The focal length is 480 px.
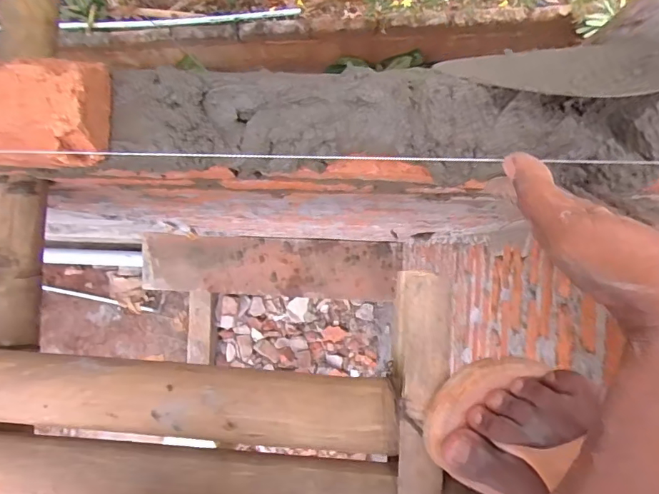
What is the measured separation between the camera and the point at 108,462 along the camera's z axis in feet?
1.322

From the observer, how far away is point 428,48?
2.688 meters

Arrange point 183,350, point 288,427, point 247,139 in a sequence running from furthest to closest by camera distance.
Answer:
point 183,350
point 288,427
point 247,139

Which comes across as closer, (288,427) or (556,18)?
(288,427)

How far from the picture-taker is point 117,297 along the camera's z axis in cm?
254.6

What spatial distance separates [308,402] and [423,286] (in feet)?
0.457

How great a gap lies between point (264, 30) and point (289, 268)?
1301 mm

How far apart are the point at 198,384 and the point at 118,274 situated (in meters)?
2.446

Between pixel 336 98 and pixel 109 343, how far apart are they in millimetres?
2682

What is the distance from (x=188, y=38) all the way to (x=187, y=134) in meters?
2.581

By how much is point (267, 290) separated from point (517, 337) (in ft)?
5.542

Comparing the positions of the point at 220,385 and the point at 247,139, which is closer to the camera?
the point at 247,139

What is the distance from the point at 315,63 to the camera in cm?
271.0

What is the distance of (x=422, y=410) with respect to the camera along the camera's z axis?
0.393 m

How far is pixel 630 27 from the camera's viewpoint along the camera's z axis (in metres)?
0.350

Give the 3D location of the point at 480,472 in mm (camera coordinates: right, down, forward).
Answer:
(111, 167, 362)

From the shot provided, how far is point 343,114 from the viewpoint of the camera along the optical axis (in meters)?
0.352

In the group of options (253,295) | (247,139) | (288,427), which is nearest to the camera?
(247,139)

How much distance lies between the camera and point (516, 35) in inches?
100.19

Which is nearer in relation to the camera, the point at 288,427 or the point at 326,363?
the point at 288,427

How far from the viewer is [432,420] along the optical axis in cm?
37.4

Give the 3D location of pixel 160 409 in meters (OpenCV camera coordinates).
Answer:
(-0.146, 0.140, 0.398)

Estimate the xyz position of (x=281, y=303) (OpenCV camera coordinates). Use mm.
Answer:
(-250, 290, 2446)
